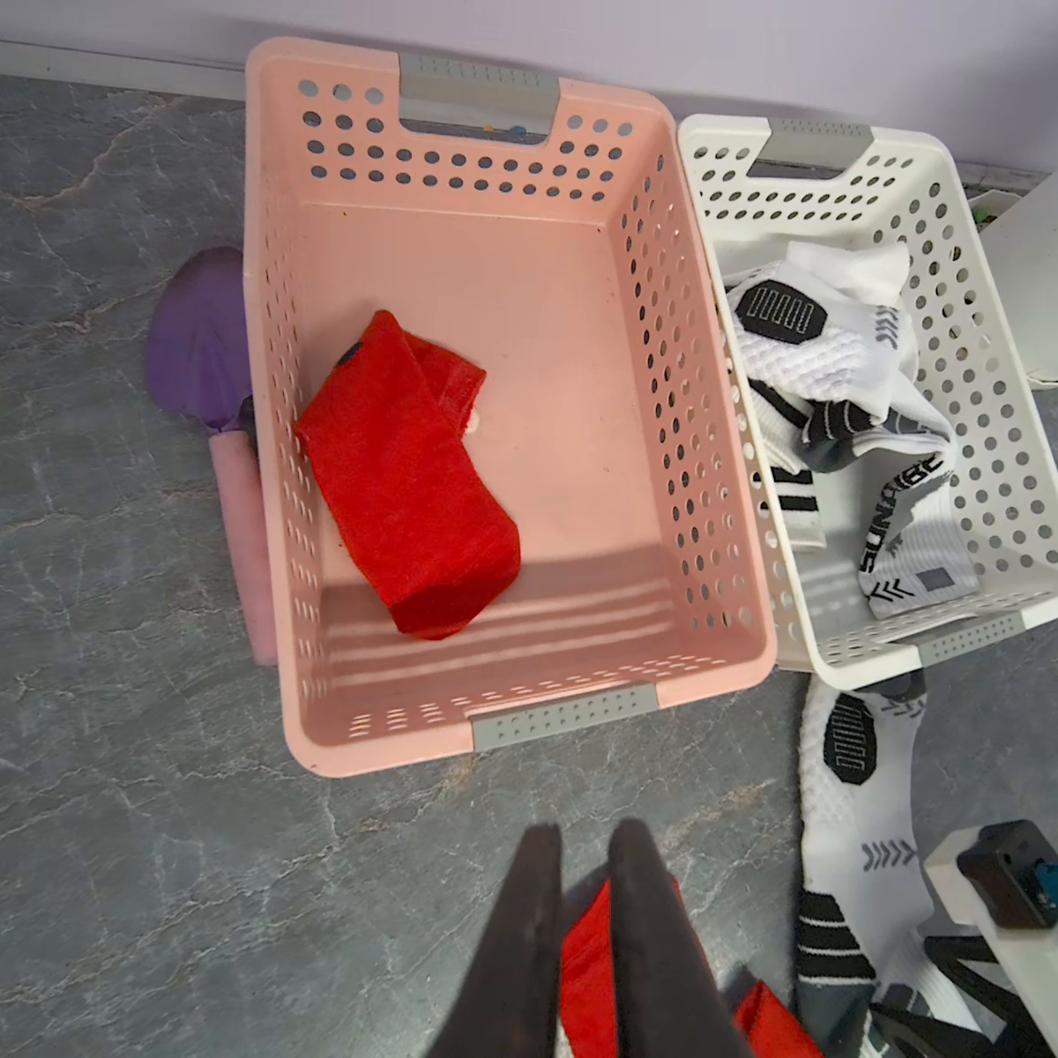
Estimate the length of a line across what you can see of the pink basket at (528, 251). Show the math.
True size ≈ 29.9 cm
Opposite edges: (473, 66), (534, 737)
Apparent size = √((534 − 473)² + (737 − 66)²) = 674 px
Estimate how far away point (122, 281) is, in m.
0.30
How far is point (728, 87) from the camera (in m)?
0.44
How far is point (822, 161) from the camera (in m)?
0.37
